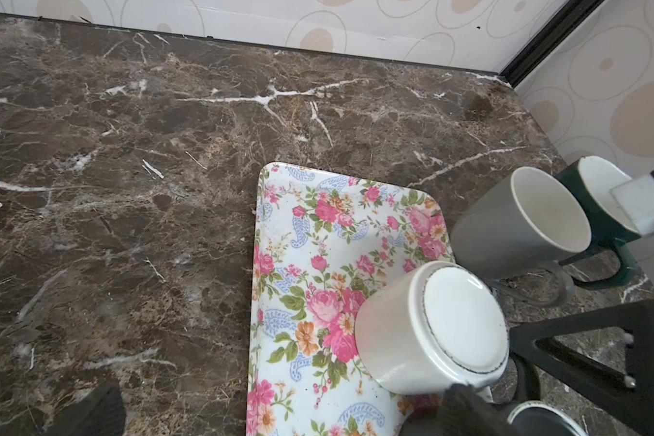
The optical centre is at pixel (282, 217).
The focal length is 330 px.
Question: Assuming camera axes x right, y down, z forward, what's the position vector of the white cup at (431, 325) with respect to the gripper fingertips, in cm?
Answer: [9.9, 1.3, 11.8]

